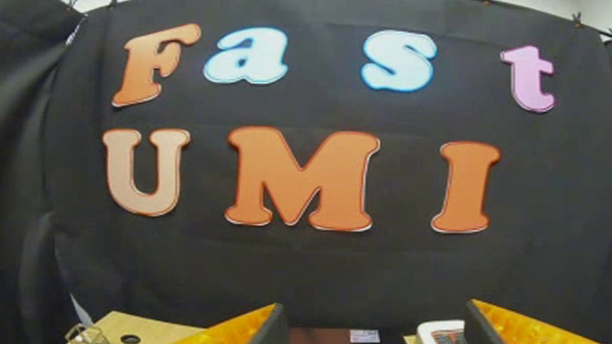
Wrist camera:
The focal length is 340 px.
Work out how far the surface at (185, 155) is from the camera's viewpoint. 88.9 cm
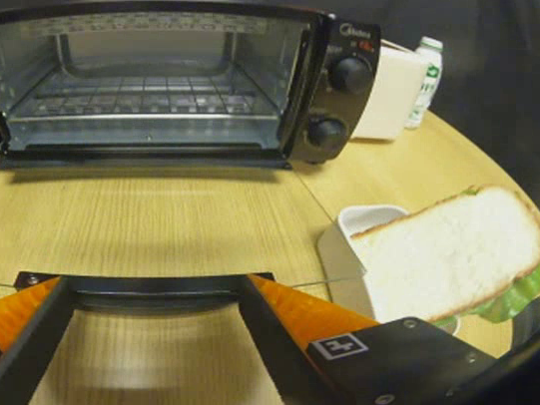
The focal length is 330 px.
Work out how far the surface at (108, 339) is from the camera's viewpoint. 17.3 cm
